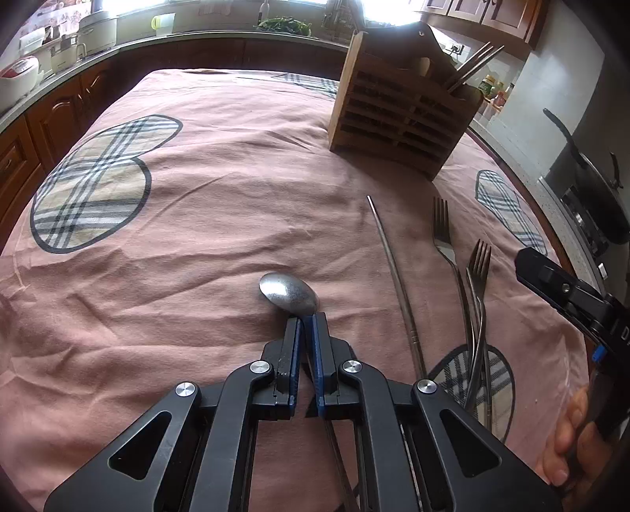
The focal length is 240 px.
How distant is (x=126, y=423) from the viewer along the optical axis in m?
0.075

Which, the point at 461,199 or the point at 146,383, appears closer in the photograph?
the point at 146,383

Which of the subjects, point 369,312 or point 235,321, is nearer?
point 235,321

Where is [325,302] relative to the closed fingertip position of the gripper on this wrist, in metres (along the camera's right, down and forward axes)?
(0.013, -0.009, 0.010)

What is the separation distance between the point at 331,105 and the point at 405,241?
275mm

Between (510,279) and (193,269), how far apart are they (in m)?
0.303

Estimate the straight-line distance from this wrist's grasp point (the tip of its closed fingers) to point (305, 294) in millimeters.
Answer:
16

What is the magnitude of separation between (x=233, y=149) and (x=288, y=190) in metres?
0.074

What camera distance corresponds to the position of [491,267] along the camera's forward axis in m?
0.200

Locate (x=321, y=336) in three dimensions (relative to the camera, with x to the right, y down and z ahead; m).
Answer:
(0.008, 0.033, 0.100)

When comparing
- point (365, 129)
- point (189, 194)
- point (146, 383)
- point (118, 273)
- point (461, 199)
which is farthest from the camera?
point (461, 199)

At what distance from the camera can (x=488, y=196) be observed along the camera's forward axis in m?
0.302

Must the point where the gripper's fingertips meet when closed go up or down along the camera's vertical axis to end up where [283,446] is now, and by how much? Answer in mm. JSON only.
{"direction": "down", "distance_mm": 55}

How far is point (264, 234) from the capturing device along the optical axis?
0.519ft

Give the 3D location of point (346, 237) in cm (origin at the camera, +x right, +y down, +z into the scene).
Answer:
(3.1, -1.5, 17.5)

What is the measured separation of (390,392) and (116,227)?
0.185 metres

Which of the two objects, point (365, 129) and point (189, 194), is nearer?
point (189, 194)

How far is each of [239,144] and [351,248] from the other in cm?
14.7

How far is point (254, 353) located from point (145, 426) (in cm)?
7.0

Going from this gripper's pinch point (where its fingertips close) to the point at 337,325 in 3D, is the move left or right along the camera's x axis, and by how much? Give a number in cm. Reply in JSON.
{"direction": "right", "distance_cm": 2.0}

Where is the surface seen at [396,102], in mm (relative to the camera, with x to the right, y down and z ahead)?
(94, -156, 195)

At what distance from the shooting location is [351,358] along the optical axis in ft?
0.295

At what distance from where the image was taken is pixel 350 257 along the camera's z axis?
0.165 m

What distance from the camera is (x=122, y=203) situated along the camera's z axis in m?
0.145

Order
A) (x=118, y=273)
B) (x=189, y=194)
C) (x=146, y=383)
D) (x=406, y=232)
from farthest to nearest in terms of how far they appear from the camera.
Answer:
(x=406, y=232)
(x=189, y=194)
(x=118, y=273)
(x=146, y=383)

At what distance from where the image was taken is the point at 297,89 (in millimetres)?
354

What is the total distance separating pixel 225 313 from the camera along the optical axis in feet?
0.398
